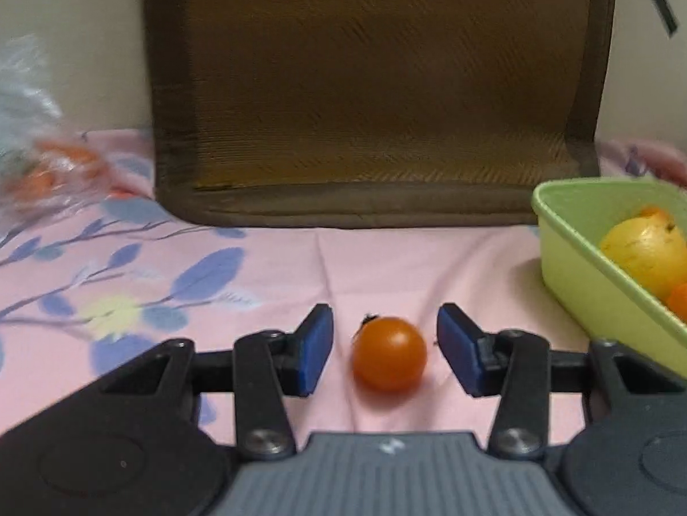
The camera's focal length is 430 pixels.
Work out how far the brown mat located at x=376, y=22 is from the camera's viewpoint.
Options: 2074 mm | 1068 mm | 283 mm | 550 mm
283 mm
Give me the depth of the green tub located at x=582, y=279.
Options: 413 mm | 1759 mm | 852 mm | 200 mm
200 mm
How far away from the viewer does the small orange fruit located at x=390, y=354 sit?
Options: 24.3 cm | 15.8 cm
15.8 cm
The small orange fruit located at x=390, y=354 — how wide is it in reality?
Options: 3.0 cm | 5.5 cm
3.0 cm
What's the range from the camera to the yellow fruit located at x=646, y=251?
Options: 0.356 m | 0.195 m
0.195 m
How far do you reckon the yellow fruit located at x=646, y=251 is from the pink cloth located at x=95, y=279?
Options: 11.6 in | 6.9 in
11.6 in
